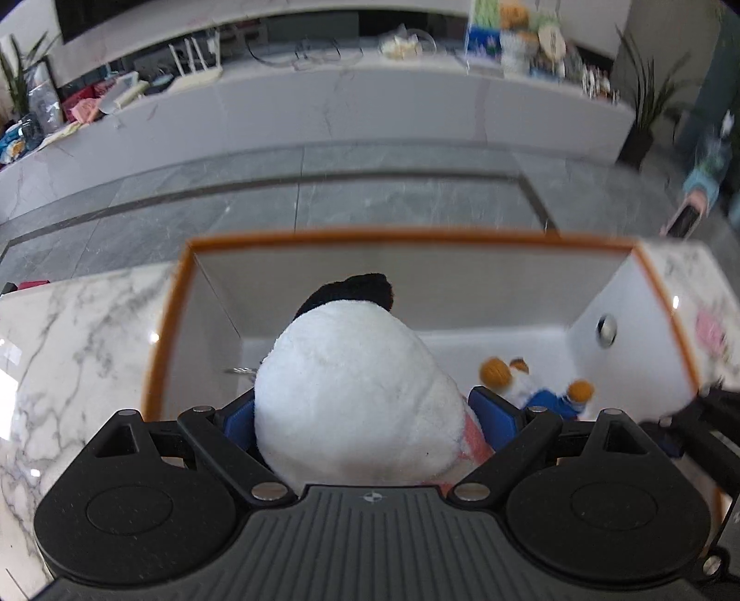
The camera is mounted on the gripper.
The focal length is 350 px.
Distance of point [138, 441] from the lens?
70 mm.
How far off is point [520, 177] from whoever took this picture?
1101 mm.
Point [247, 180] vs point [467, 380]: is the first one nearer the camera? Write 1 for yes and 0 for no.
0
Under 700 mm from the camera, point [348, 149]? Write 1 for yes and 0 for no.
0
Depth estimate for point [418, 377], please.
103 mm.
Is point [391, 336] less than 200 mm from the camera? Write 1 for yes and 0 for no.
1
